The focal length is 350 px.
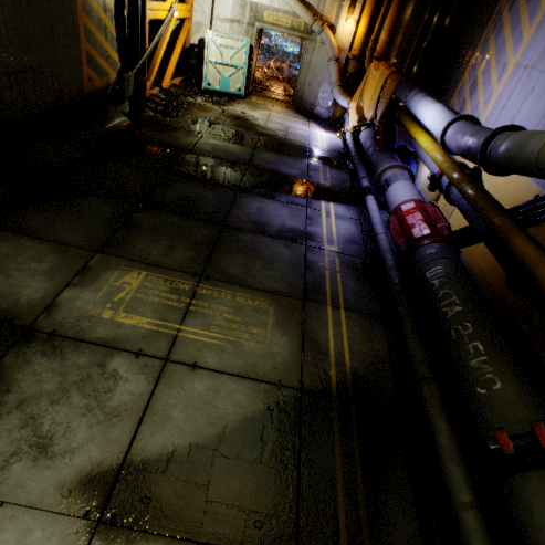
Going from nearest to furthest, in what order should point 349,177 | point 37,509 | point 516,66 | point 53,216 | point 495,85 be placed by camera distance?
point 37,509 → point 53,216 → point 516,66 → point 495,85 → point 349,177

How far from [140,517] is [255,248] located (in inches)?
156

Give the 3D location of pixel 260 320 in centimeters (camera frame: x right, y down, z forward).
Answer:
(-17, 61, 460)

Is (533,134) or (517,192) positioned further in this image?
(517,192)

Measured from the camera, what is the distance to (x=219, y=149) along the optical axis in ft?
29.7

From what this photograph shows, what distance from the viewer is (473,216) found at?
5.40 metres

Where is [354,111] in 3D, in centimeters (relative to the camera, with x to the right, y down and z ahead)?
(284, -565, 1228)

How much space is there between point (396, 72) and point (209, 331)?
31.7 feet

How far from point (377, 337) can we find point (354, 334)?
33 cm

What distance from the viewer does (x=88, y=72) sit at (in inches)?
288

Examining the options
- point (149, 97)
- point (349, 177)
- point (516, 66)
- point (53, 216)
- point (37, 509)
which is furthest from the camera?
point (149, 97)

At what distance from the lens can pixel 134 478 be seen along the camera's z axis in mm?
2890

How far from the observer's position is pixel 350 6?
40.1ft

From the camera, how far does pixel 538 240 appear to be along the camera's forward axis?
198 inches

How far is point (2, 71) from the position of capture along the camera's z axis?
515 centimetres

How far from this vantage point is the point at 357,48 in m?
12.7

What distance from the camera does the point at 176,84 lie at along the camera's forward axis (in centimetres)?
1285

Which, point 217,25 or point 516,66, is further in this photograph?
point 217,25

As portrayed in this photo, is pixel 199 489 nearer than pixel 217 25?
Yes

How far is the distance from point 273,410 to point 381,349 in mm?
1797

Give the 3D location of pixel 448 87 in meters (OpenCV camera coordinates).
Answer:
(4.48, -4.73, 9.02)

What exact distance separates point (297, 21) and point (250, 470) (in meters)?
14.7

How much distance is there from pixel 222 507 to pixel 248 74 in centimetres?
1516
